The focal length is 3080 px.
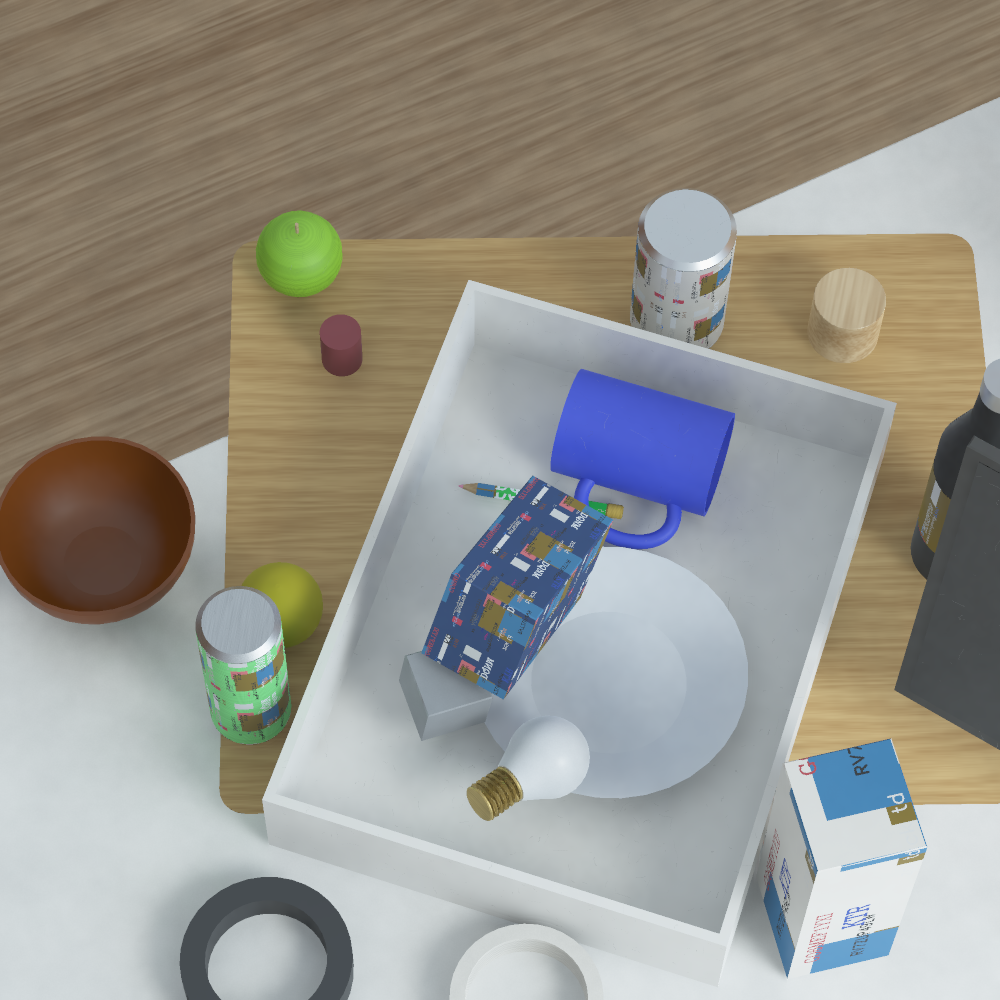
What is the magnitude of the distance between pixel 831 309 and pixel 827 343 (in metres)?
0.029

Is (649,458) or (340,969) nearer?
(340,969)

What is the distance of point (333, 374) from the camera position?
7.019ft

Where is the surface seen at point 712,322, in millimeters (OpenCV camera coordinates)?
(146, -122, 2117)

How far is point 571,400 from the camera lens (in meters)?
2.046

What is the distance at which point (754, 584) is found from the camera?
2.064 metres

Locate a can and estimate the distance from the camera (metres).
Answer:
(683, 266), 2.043 metres

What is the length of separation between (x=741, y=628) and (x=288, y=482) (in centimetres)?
32.4

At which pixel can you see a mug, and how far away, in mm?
(641, 449), 2037 mm

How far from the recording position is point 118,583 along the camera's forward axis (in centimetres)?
205.9

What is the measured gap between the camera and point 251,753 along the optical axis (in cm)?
200.6

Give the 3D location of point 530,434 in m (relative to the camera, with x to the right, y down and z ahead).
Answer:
(0.021, -0.045, 2.116)

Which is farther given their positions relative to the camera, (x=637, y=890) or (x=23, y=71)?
(x=23, y=71)

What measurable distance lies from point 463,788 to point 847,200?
1.748 feet

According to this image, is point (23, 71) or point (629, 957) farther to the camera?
point (23, 71)

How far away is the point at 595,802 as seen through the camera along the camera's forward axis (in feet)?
6.528

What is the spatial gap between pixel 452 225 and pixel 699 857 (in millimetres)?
1133

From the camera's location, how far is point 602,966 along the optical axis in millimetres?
1942

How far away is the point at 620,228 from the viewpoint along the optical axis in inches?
117.27
